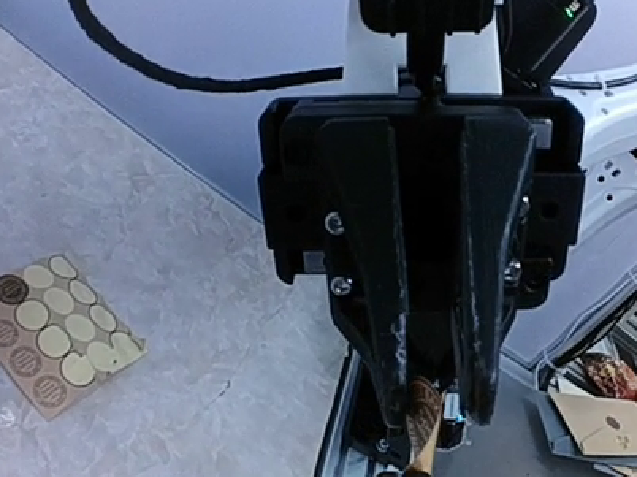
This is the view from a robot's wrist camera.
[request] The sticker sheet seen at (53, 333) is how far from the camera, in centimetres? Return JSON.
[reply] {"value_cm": 38.5}
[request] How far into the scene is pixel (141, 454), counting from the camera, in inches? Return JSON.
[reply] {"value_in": 14.5}
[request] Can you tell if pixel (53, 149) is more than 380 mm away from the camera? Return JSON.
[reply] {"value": true}
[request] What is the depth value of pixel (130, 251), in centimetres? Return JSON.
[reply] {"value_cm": 51.0}
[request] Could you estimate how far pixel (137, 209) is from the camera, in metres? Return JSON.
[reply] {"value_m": 0.555}
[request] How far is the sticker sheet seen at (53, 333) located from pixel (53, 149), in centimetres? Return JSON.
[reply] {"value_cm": 23.6}
